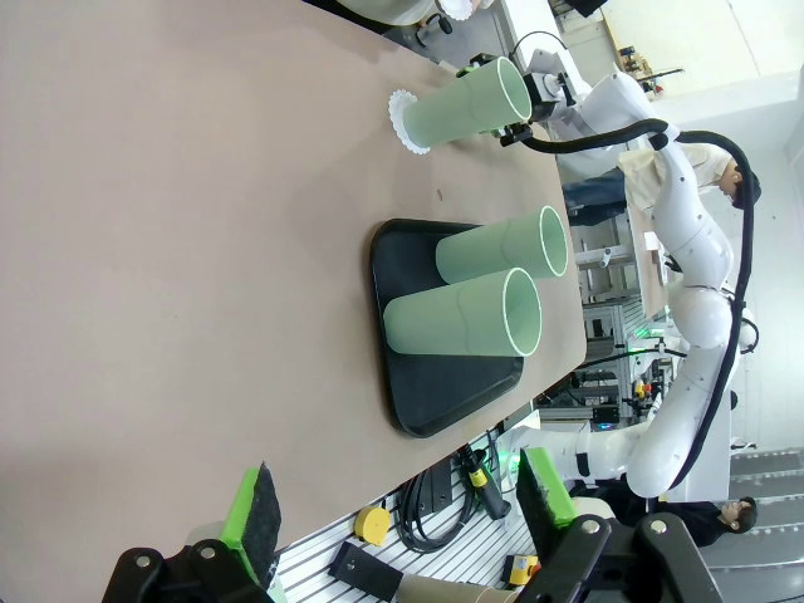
Question: Compute the depth of the tray in camera coordinates. I need it in cm.
Answer: 56.9 centimeters or so.

Question: Tell me if the pale mint-green plastic tumbler at (486, 314) would slide into a 4 centimeters opening without touching the sides.
Answer: nope

Question: The pale mint-green plastic tumbler at (486, 314): how long? I need it in cm.
Answer: 16.9 centimeters.

